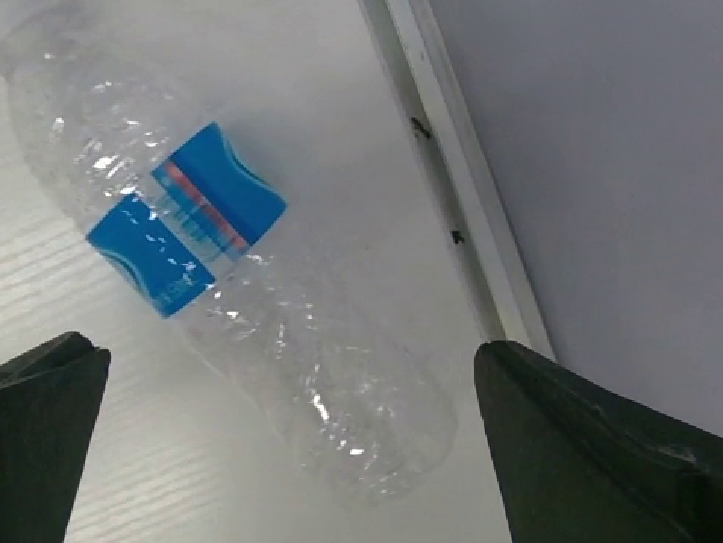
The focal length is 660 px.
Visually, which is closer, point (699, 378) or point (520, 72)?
point (699, 378)

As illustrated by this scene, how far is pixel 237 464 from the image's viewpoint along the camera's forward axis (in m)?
0.279

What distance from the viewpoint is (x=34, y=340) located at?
0.826 ft

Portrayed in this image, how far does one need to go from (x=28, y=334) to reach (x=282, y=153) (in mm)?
126

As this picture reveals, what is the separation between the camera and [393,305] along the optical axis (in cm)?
28.7

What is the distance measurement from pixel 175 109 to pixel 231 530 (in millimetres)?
181

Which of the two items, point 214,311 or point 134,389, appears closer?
point 214,311

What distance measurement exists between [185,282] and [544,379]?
0.416 feet

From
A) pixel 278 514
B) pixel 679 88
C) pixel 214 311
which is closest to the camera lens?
pixel 679 88

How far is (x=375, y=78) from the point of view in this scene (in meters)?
0.275

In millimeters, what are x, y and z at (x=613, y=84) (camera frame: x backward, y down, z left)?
(-218, -61, -81)

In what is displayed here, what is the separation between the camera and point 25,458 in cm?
10.2

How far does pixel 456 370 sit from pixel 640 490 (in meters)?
0.218

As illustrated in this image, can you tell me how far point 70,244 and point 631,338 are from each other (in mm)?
224

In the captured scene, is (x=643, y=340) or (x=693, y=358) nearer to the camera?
(x=693, y=358)

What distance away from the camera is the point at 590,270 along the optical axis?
0.898ft

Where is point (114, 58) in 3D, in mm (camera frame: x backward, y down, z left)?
(-204, -69, 80)

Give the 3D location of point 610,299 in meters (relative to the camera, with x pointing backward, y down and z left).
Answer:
(-0.268, 0.011, -0.097)

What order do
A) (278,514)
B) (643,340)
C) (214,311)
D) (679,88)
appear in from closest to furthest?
(679,88), (214,311), (643,340), (278,514)

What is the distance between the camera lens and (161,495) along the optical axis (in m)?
0.272

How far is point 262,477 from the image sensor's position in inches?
11.12

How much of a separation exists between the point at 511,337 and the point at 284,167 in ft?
0.425

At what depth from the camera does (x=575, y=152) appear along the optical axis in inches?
9.89
